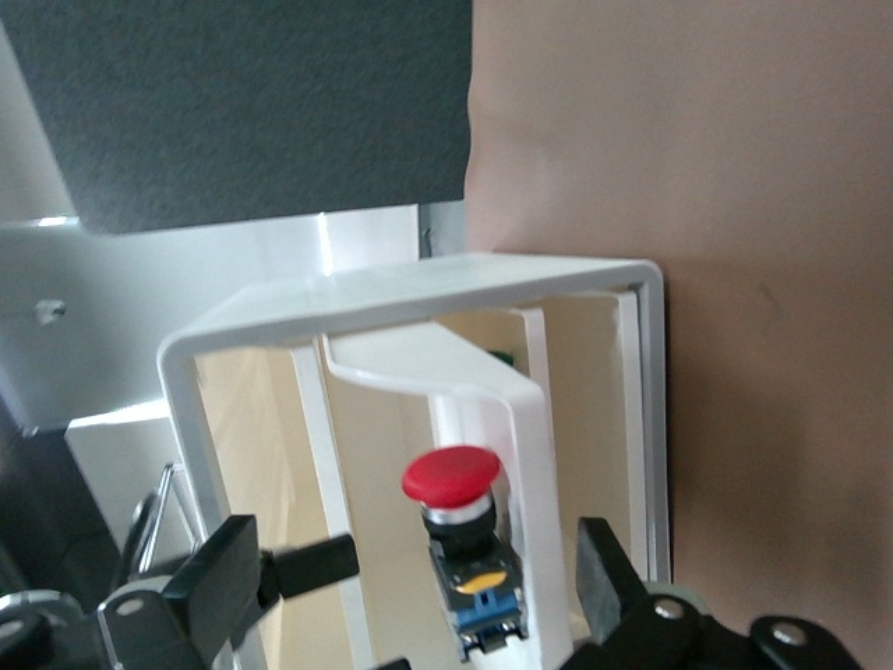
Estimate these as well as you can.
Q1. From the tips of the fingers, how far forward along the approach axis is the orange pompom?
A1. I don't see the orange pompom anywhere in the frame.

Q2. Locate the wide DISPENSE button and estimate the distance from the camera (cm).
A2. I don't see any wide DISPENSE button in this image.

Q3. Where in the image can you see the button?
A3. column 461, row 524

